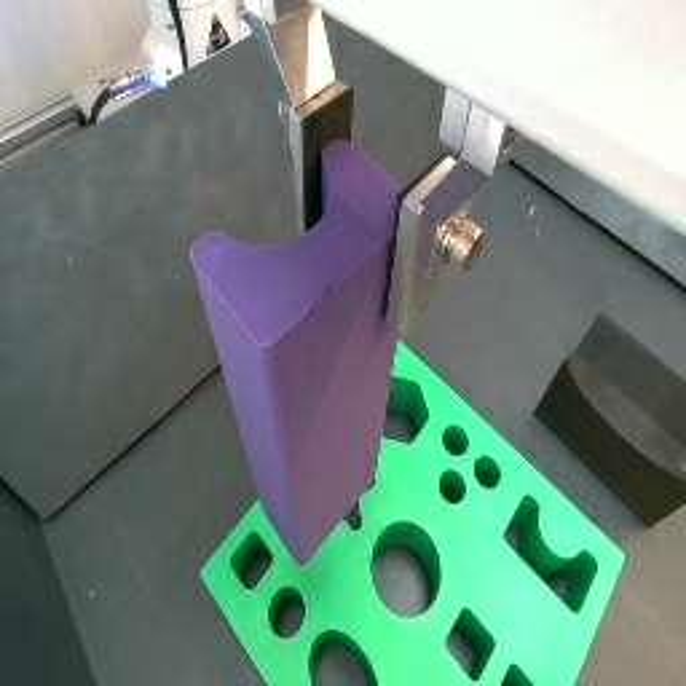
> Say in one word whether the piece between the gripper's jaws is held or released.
Held
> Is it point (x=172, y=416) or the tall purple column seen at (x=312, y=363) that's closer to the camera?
The tall purple column seen at (x=312, y=363).
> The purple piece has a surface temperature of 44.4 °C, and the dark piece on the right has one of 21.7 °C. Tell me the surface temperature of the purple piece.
The surface temperature of the purple piece is 44.4 °C.
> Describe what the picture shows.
A gripper holds a purple block with a curved notch above a green board with variously shaped holes, with a dark block on the grey surface to the right.
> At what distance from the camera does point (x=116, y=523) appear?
15.0 in.
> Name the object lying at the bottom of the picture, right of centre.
A green board with shaped holes
